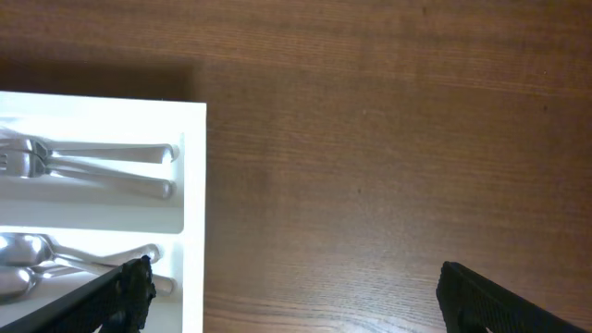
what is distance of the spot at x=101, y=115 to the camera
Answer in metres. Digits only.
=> 0.254
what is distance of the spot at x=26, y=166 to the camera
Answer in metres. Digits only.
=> 0.296
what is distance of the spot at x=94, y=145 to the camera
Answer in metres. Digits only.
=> 0.302
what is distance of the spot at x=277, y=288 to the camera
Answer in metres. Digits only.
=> 0.319
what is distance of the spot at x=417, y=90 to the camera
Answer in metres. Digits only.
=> 0.300
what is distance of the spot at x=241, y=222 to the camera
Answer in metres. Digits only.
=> 0.313
